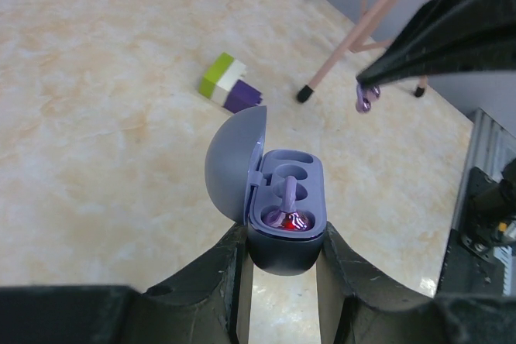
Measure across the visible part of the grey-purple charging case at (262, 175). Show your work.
Real span ≈ 5.8 cm
Edge pixels: (225, 122), (317, 255)
Span in the image = √((317 - 225)² + (255 - 122)²) = 162 px
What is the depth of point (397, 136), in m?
0.61
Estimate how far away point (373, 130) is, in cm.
58.7
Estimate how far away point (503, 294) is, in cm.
52.5
